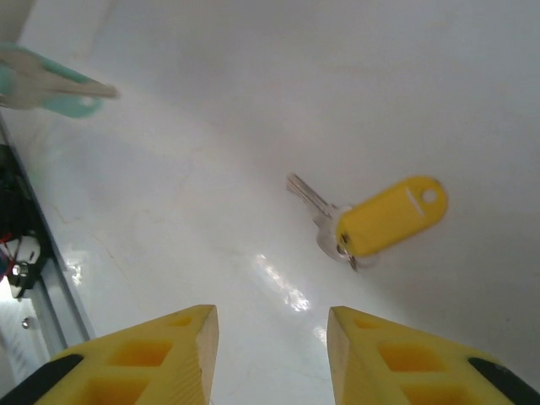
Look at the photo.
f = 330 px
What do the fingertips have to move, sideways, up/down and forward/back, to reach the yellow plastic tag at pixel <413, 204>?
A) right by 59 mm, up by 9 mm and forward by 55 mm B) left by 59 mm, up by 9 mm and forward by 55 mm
A
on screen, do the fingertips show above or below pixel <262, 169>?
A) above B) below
B
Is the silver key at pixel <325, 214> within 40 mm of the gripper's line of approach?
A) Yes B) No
A
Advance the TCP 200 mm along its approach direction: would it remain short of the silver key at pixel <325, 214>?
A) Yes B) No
B
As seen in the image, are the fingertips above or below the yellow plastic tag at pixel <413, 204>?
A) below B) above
A
